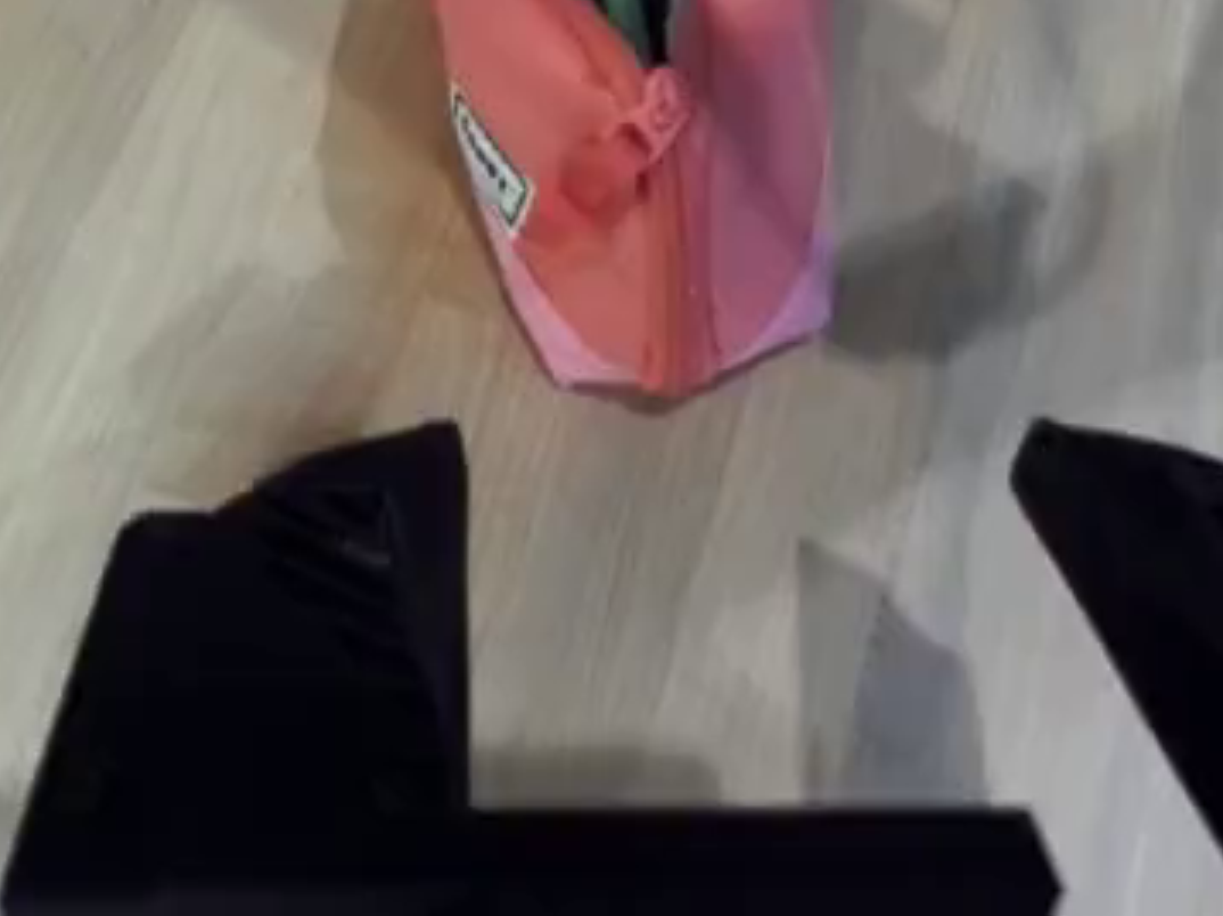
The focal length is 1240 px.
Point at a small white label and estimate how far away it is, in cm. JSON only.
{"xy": [507, 186], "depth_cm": 30.3}
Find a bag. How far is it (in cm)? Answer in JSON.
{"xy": [650, 165], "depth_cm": 25.5}
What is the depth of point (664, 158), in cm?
25.5
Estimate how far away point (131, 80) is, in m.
0.351
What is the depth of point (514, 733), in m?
0.294
